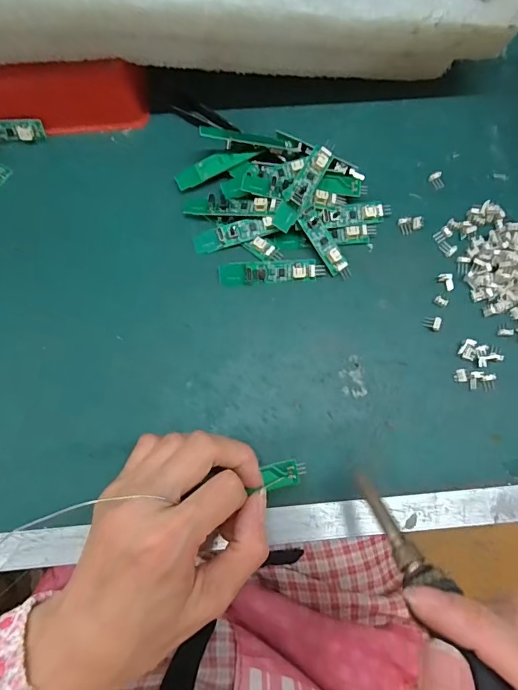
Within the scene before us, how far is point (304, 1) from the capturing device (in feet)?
0.79

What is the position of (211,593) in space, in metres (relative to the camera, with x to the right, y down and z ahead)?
(-0.022, 0.116, 0.202)

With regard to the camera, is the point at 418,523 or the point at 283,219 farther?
the point at 283,219

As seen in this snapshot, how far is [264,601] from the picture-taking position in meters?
0.36

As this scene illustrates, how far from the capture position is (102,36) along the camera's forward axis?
0.25 m

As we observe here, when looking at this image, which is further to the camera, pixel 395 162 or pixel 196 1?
pixel 395 162

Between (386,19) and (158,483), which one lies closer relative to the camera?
(158,483)

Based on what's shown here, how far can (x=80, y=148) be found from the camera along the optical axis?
0.30m

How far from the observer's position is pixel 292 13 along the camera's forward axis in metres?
0.24

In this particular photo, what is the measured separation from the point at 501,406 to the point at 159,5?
0.989ft

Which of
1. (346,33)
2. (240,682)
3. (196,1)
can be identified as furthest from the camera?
(240,682)

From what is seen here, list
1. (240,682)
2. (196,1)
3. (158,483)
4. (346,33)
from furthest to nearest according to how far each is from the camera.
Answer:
(240,682) > (346,33) > (196,1) > (158,483)

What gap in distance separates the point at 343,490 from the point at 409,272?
0.485 ft

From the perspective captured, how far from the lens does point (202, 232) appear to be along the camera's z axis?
290mm

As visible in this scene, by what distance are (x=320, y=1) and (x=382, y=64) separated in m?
0.07

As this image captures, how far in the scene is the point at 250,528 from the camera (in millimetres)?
211

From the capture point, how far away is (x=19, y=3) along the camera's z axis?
0.23 meters

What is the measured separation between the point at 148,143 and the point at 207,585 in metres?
0.28

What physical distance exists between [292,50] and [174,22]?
74mm

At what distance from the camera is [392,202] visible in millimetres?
299

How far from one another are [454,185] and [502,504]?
211mm

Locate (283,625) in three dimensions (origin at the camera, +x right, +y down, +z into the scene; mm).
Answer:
(19, 226, 349)

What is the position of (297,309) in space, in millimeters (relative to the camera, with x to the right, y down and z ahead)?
(25, -23, 284)
